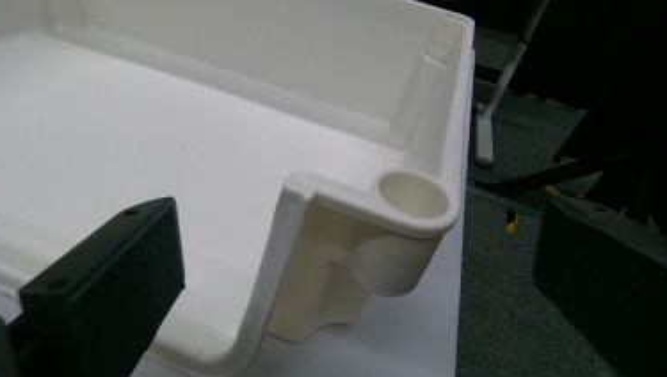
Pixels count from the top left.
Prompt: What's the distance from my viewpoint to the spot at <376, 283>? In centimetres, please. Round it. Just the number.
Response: 9

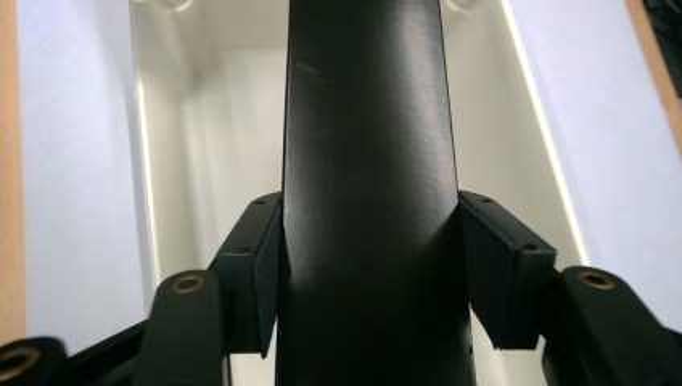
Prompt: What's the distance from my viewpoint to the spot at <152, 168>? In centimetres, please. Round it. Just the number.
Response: 19

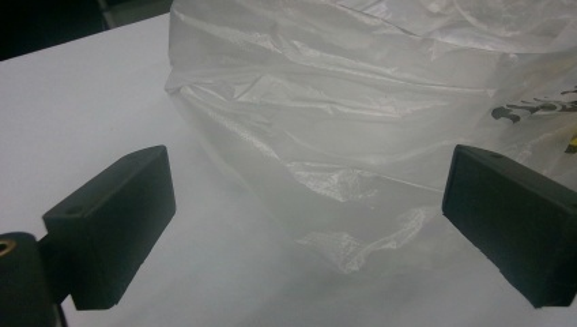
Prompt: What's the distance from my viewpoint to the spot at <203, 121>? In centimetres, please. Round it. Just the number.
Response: 13

